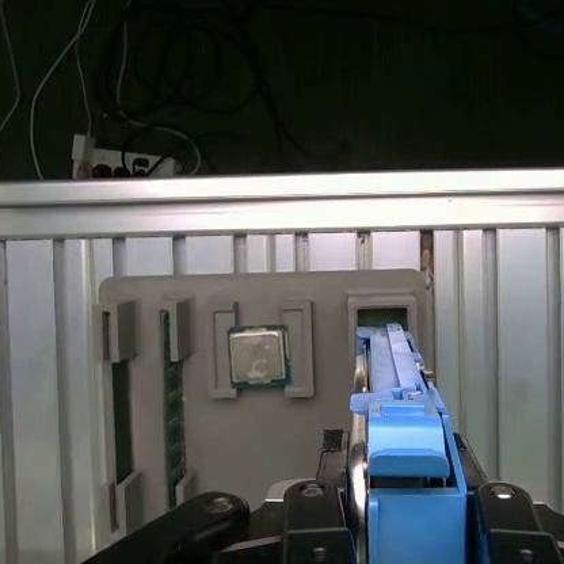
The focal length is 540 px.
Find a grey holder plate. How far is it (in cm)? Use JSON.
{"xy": [266, 457], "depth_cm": 33.6}
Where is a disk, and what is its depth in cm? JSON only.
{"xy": [393, 381], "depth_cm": 16.9}
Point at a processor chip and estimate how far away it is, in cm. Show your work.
Pixel: (258, 355)
Edge pixels: (257, 325), (259, 385)
Apparent span = √((259 - 257)² + (385 - 325)²) = 60 px
Physical span ≈ 3.6 cm
Depth = focal length · physical span / apparent span = 540 · 3.6 / 60 = 32.4 cm
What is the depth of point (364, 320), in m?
0.321
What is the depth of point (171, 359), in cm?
31.6
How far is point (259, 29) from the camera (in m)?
1.182
